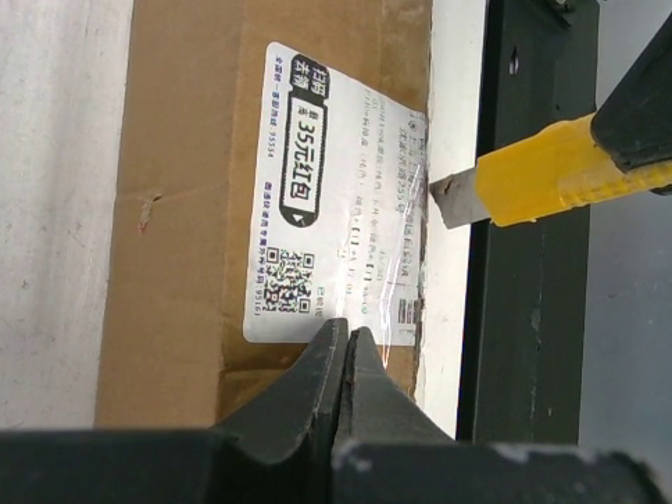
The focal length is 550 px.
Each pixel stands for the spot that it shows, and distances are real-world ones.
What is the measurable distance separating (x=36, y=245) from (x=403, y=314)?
0.361ft

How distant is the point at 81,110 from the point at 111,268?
0.05 meters

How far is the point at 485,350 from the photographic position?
0.31 metres

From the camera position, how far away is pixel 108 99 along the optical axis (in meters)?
0.18

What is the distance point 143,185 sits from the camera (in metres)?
0.15

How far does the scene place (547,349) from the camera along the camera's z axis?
35.9 centimetres

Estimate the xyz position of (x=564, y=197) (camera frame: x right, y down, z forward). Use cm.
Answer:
(6.0, -1.4, 14.0)

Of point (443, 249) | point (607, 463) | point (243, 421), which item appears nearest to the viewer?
point (607, 463)

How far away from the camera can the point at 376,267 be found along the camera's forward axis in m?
0.15

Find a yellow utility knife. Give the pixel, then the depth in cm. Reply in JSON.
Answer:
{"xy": [549, 171], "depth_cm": 14.0}

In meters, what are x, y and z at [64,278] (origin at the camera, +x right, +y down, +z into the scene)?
(-0.082, 0.008, 0.169)

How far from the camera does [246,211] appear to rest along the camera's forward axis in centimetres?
12.7

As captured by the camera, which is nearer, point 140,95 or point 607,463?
point 607,463

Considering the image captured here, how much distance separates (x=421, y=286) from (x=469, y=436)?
168 millimetres

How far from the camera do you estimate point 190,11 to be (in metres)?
0.15

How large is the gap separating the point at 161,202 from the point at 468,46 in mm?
237

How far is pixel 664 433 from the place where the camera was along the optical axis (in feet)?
1.70

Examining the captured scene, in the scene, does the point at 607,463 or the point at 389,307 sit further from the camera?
the point at 389,307
